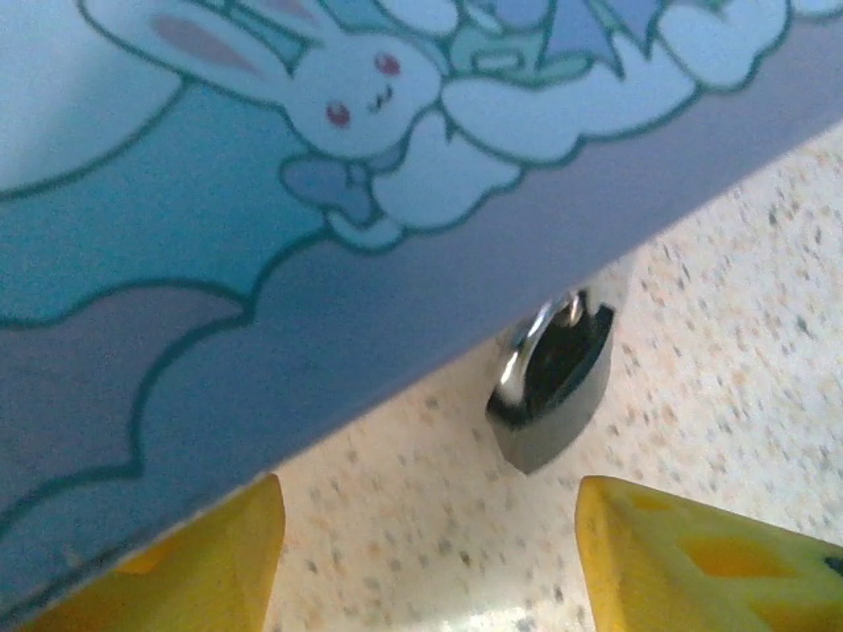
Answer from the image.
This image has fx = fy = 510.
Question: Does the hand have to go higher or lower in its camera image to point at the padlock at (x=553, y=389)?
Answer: Up

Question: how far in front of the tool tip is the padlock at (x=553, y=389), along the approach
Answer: About 0.016 m

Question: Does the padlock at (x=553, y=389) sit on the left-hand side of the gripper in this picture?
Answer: No

